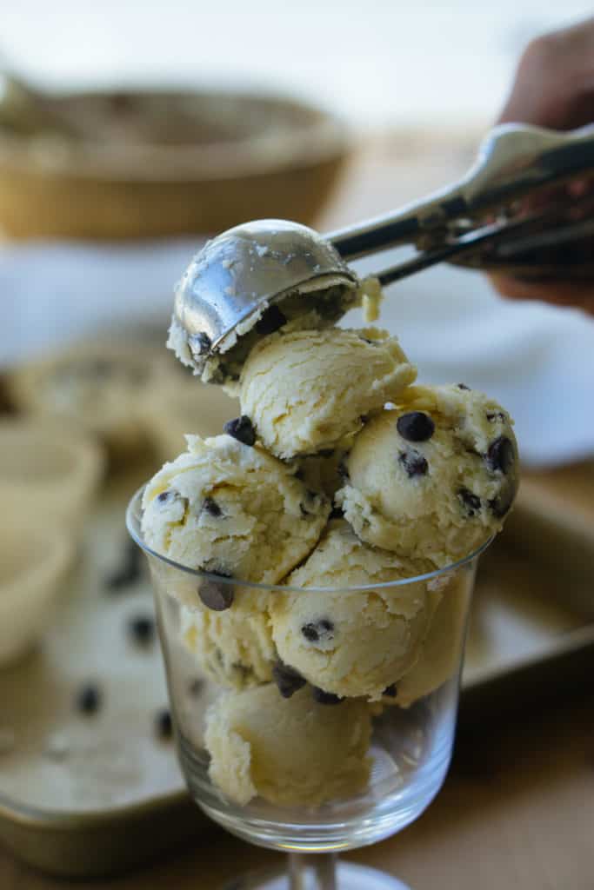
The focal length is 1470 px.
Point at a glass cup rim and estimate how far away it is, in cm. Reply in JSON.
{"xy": [283, 587], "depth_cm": 33.2}
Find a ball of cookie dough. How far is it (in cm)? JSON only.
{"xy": [230, 514], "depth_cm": 35.2}
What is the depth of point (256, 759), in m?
0.370
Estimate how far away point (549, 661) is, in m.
0.486
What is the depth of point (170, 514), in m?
0.352
